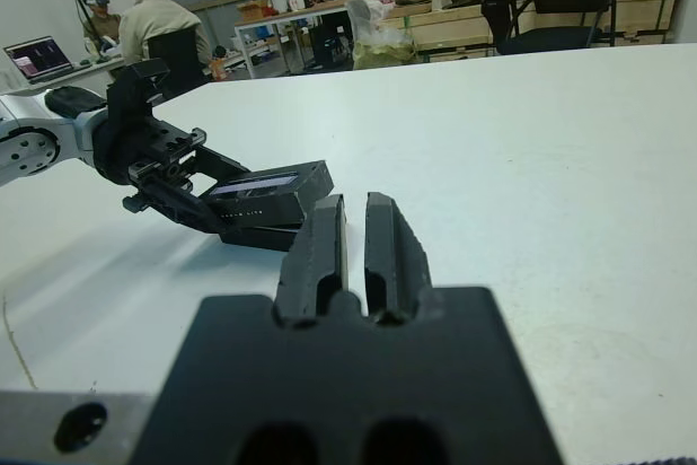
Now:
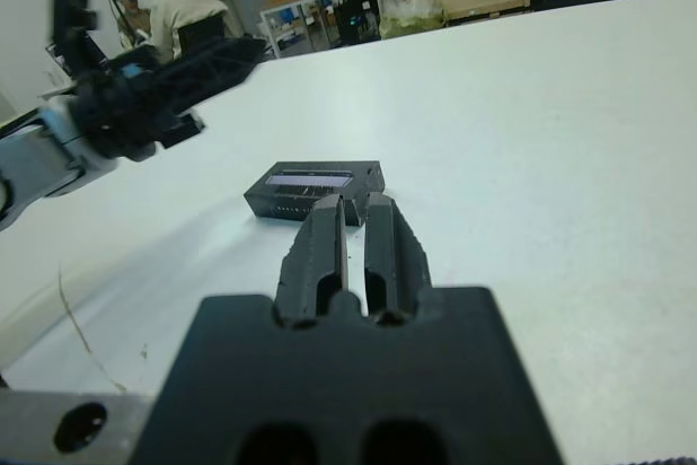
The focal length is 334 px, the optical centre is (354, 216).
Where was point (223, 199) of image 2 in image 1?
hidden
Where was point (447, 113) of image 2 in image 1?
[413, 146]
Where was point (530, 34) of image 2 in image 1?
[491, 75]
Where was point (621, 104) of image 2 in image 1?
[569, 147]
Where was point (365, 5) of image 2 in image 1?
[340, 29]
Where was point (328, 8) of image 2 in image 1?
[303, 29]
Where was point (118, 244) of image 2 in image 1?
[70, 265]
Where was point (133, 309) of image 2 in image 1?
[83, 339]
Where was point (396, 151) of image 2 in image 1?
[364, 181]
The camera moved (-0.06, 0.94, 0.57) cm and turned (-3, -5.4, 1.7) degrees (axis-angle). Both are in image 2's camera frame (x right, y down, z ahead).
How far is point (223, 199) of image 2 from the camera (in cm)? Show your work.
Same point in image 1: hidden, so can't triangulate
Estimated depth ~ 35.2 cm
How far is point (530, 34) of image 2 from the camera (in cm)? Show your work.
Same point in image 1: (491, 75)
Lens distortion: small
With the camera's turn undone = (491, 75) rotated by (3, 5.4, -1.7) degrees = (529, 42)
Disparity in y = 42 - 34 = 8 px, too small to triangulate
Estimated depth ~ 50.7 cm
